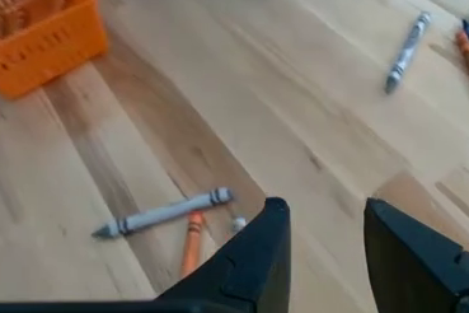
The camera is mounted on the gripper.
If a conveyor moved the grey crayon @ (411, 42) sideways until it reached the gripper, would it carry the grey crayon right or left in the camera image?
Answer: Left.
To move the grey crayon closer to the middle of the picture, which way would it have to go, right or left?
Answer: Left.
